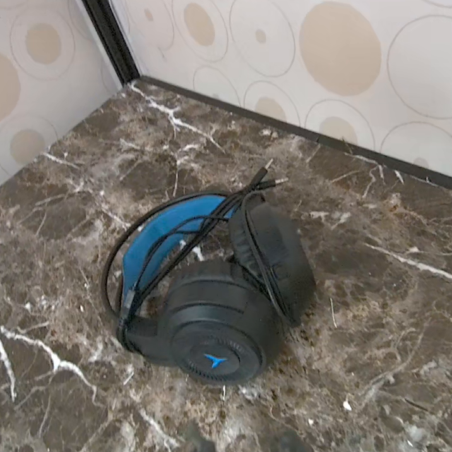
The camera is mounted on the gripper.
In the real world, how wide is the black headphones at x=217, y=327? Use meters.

About 0.166m

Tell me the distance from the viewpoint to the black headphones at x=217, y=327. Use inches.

About 12.1in

